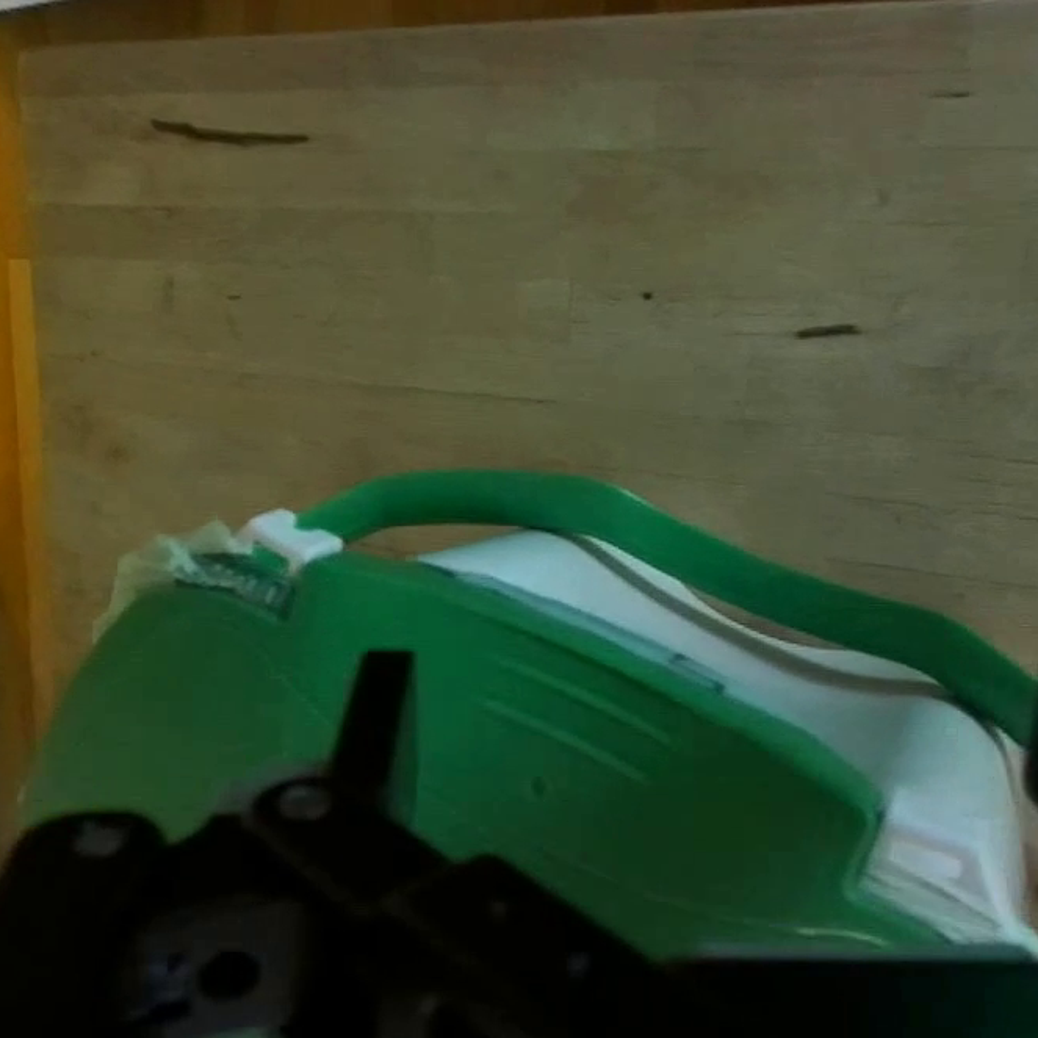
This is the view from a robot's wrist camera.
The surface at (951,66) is 0 millimeters above the work surface.
